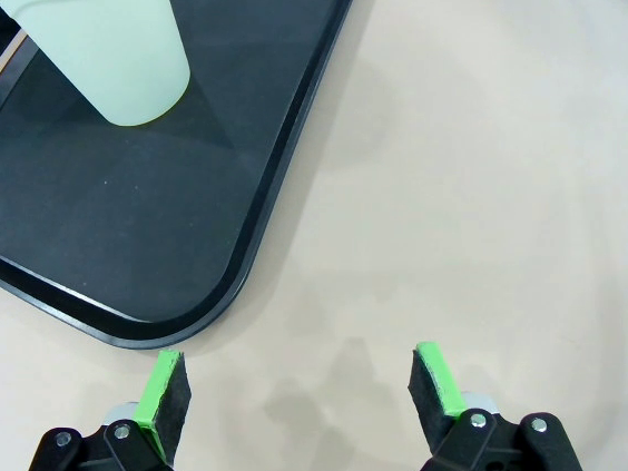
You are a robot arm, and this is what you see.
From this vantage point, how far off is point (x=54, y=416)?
roughly 17.5 cm

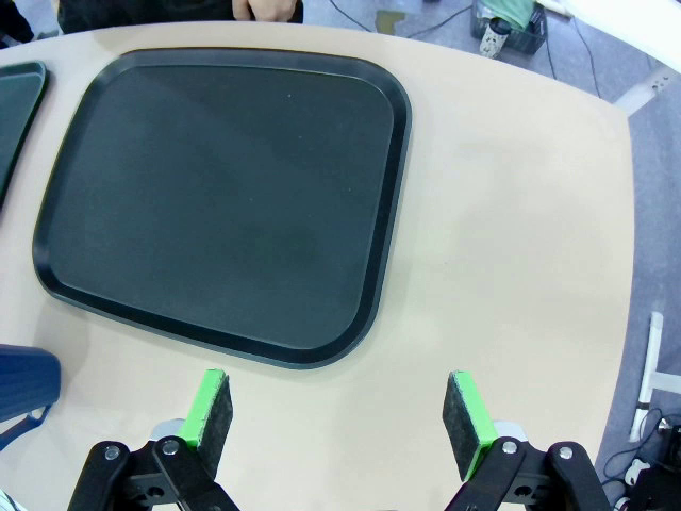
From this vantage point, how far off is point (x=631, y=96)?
roughly 53.9 cm

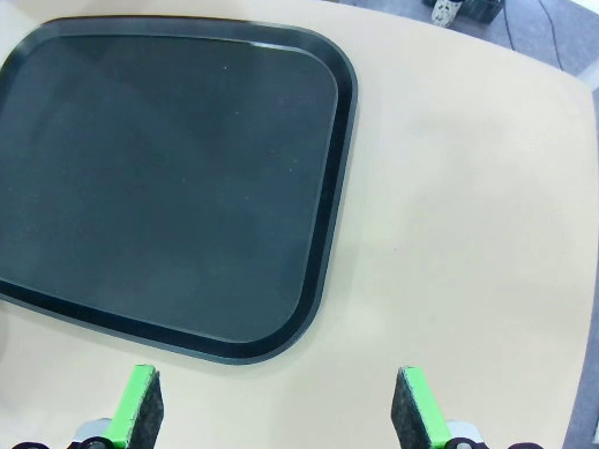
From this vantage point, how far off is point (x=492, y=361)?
roughly 29.0 cm

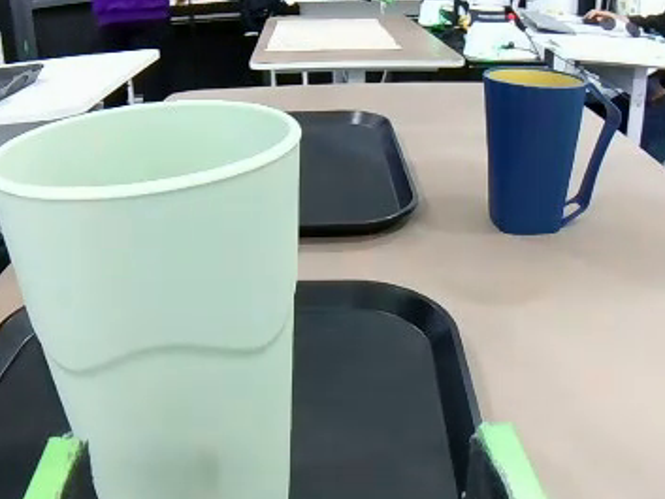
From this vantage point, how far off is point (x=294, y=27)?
roughly 236.0 cm

